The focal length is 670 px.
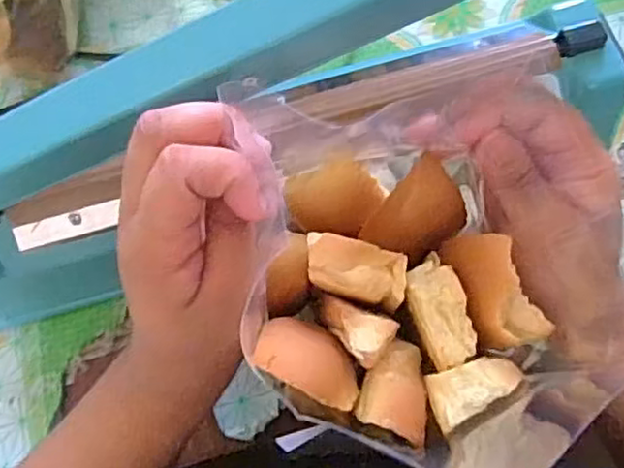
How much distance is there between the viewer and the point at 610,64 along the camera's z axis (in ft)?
1.181

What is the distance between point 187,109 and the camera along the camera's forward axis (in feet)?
0.768

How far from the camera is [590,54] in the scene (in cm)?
35.6

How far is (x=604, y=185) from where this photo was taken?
265 mm

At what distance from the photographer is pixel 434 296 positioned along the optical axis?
268 mm

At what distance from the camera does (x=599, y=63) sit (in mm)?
358

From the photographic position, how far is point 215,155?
226 millimetres

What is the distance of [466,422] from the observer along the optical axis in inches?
10.07
